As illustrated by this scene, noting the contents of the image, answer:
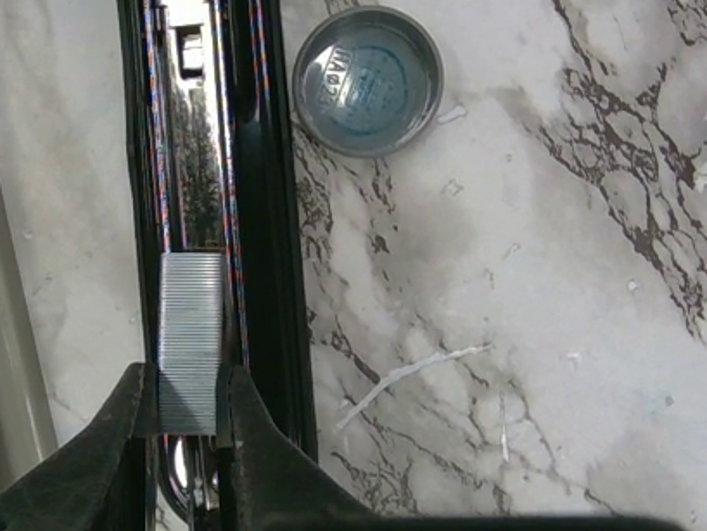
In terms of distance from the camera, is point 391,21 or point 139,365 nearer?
point 139,365

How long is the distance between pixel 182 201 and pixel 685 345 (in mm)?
125

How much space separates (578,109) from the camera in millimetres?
185

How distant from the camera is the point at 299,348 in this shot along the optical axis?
170 millimetres

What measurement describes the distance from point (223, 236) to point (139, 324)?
0.047 m

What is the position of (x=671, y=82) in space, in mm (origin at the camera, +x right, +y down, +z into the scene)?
(71, -41, 186)

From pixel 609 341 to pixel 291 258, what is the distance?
0.080 m

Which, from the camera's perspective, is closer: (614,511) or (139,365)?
(139,365)

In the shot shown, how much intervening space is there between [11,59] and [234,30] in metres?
0.064

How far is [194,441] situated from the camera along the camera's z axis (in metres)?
0.146

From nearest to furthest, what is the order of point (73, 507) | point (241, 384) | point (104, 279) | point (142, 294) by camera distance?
point (73, 507), point (241, 384), point (142, 294), point (104, 279)

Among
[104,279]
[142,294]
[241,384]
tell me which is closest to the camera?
[241,384]

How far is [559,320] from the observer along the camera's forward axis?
192mm

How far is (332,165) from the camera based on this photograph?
0.184m

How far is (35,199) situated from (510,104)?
4.66 inches

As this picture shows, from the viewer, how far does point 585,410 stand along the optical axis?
19.5 centimetres

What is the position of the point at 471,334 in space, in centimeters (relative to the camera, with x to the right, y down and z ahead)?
(2.8, 1.7, 19.1)

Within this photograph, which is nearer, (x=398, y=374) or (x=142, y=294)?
(x=142, y=294)

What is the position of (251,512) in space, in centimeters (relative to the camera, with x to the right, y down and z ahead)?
(-1.0, 2.5, 7.5)

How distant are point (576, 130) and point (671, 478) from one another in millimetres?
89

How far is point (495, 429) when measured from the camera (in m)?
0.195

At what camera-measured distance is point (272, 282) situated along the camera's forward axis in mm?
163

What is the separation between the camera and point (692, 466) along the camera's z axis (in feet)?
0.650
